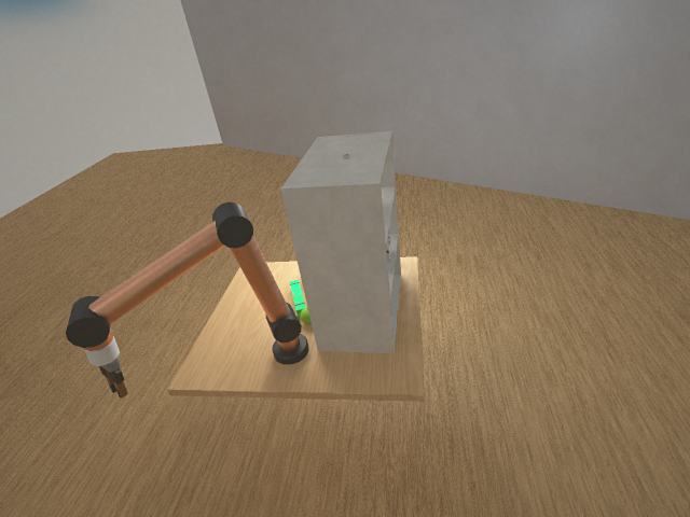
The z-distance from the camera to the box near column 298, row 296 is 156 cm.
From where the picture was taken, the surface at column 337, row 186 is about 101 cm away.
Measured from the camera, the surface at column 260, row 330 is 149 cm away.
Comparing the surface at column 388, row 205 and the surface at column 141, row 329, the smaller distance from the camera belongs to the surface at column 388, row 205.
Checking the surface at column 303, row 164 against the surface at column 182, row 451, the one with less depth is the surface at column 303, row 164.
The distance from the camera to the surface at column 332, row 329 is 129 cm.
